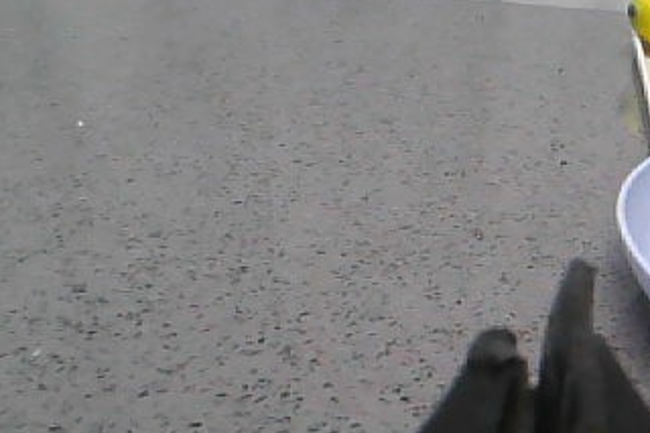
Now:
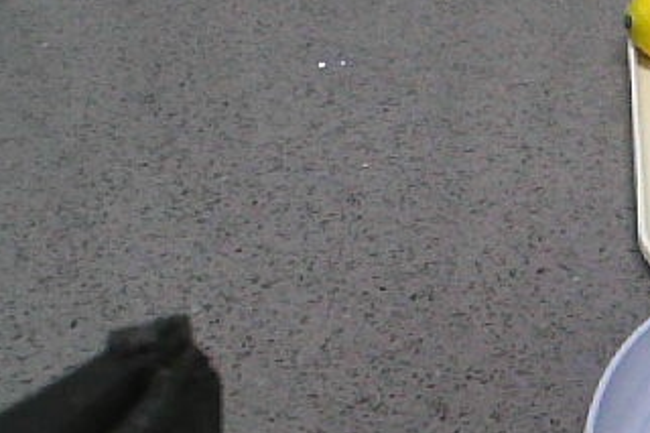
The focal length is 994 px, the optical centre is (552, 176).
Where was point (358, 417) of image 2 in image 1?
[400, 236]
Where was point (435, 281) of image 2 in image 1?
[466, 166]
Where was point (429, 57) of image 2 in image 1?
[449, 51]
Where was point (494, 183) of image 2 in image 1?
[516, 116]
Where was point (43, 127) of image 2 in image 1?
[96, 80]
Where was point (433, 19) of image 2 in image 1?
[451, 32]
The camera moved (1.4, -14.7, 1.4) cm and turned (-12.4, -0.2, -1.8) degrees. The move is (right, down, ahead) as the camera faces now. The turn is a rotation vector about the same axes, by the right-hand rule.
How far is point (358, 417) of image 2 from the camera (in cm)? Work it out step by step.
In image 1: (400, 236)
Lens distortion: small
With the camera's turn undone = (400, 236) rotated by (12.4, 0.2, 1.8) degrees = (403, 15)
Parallax in y = 15 - 417 = -402 px
Pixels from centre = 15 - 176 = -161 px
Depth = (focal length × move down - pixels from centre × move ahead) / parallax = (994 × (-14.7) - (-161) × 1.4) / (-402) = (-14611.8 - (-225.4)) / (-402) = -14386.4 / (-402) = 35.8 cm
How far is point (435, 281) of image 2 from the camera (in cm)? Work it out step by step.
In image 1: (466, 166)
Lens distortion: small
With the camera's turn undone = (466, 166) rotated by (12.4, 0.2, 1.8) degrees = (471, -56)
Parallax in y = -56 - 281 = -337 px
Pixels from centre = -56 - 176 = -232 px
Depth = (focal length × move down - pixels from centre × move ahead) / parallax = (994 × (-14.7) - (-232) × 1.4) / (-337) = (-14611.8 - (-324.8)) / (-337) = -14287 / (-337) = 42.4 cm
